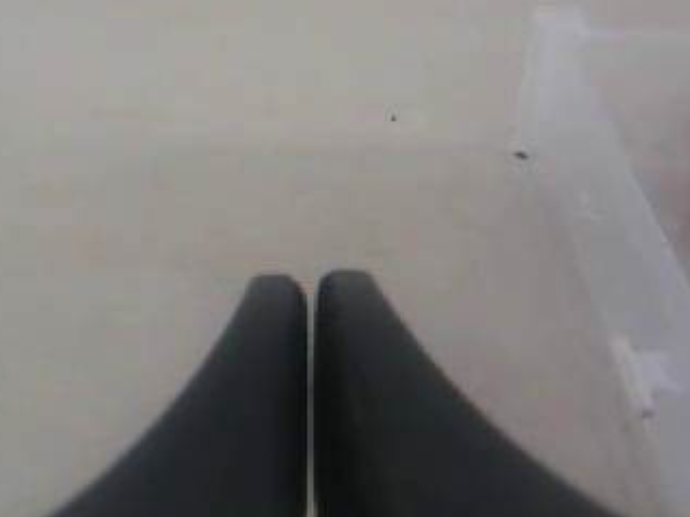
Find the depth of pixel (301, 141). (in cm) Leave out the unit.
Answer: 35.6
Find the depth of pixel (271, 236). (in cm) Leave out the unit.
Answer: 31.8
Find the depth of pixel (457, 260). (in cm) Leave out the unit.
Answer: 31.3
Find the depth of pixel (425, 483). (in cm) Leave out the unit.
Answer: 7.6
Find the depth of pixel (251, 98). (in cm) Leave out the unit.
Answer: 37.6
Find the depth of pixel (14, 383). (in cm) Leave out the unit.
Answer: 27.2
